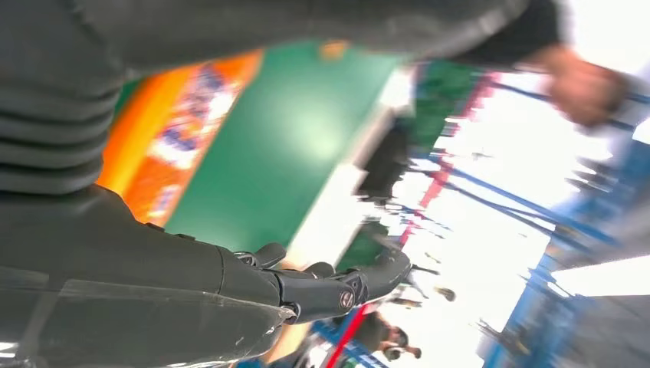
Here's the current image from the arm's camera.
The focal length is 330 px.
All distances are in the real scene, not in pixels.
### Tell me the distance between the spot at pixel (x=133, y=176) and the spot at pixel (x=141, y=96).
That's roughly 7 centimeters.

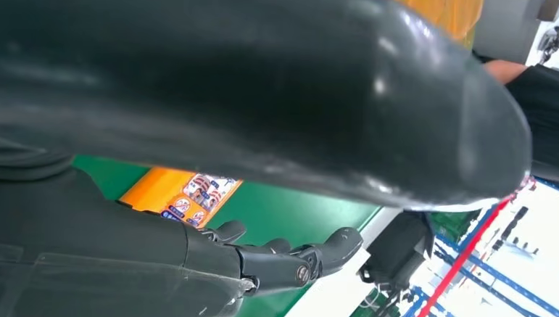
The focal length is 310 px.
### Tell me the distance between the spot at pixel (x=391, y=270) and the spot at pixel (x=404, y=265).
That's roughly 5 centimeters.

